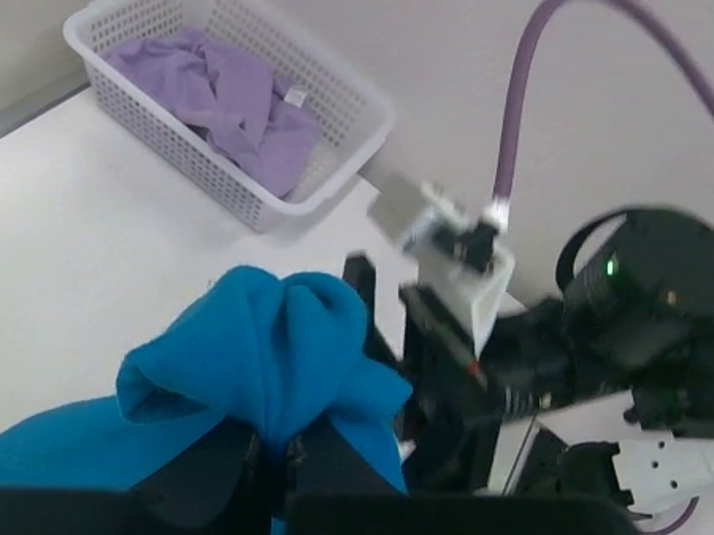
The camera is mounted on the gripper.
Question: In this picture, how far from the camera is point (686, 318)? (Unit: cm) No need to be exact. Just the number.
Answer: 27

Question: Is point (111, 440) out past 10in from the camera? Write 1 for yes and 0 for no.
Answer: 0

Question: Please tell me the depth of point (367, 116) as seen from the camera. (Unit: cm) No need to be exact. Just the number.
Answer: 83

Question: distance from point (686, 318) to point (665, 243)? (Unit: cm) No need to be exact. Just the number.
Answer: 4

